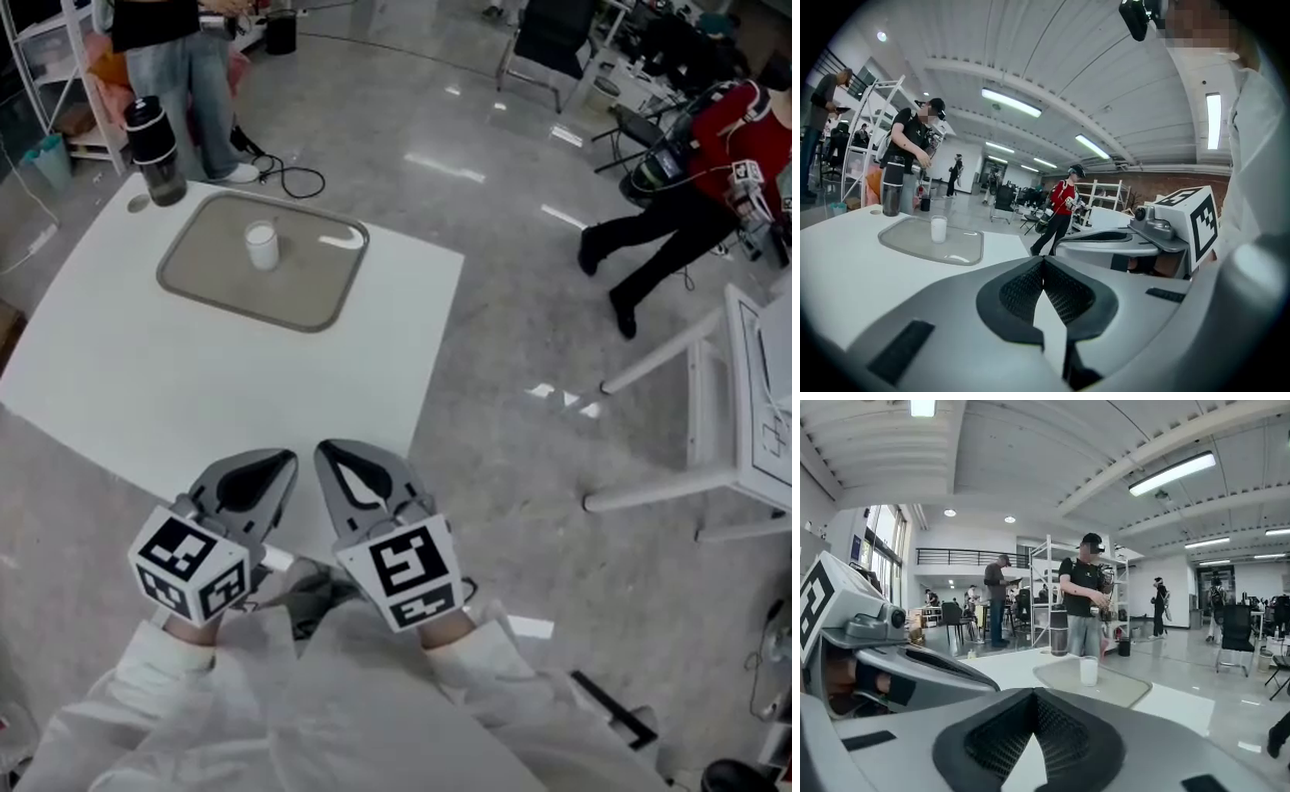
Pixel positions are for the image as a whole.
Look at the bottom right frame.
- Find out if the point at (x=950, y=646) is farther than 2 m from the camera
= Yes
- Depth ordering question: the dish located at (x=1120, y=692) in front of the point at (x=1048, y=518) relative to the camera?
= Yes
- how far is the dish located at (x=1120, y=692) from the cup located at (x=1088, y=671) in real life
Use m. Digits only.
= 0.12
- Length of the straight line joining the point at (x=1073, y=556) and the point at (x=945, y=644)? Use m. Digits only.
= 3.01
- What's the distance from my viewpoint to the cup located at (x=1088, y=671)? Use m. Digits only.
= 0.44
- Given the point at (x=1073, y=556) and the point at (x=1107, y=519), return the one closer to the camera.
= point at (x=1073, y=556)
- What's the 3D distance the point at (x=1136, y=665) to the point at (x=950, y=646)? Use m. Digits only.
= 3.38
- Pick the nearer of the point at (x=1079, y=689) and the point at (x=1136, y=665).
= point at (x=1079, y=689)
